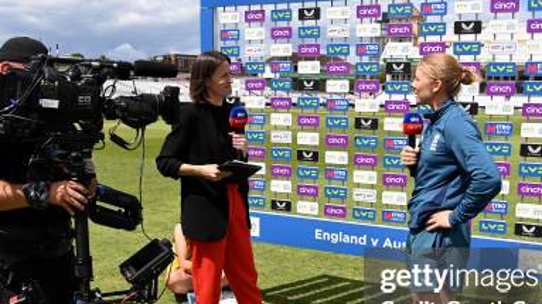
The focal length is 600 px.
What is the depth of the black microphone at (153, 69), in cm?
301.2
